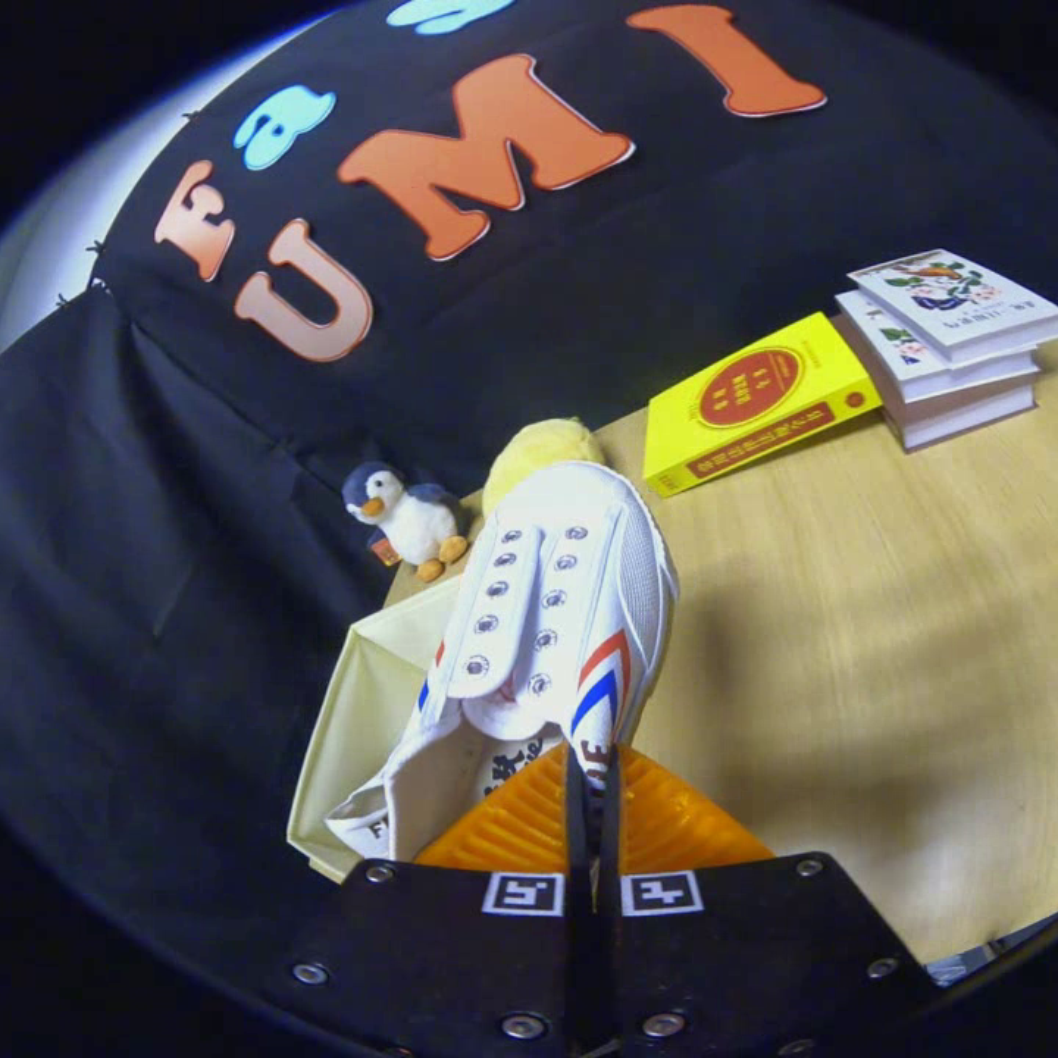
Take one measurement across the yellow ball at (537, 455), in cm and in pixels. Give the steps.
Physical size ~ 13.1 cm
Edges: (488, 476), (590, 433)
Size in pixels = sqrt((590 - 488)**2 + (476 - 433)**2) = 111 px
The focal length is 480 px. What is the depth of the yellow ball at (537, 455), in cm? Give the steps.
Depth = focal length * physical size / size in pixels = 480 * 13.1 / 111 = 56.6 cm
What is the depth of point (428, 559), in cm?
71.4
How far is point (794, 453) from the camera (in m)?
0.447
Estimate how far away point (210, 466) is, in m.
0.830
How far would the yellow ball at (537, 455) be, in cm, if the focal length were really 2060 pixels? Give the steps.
Depth = focal length * physical size / size in pixels = 2060 * 13.1 / 111 = 243.1 cm
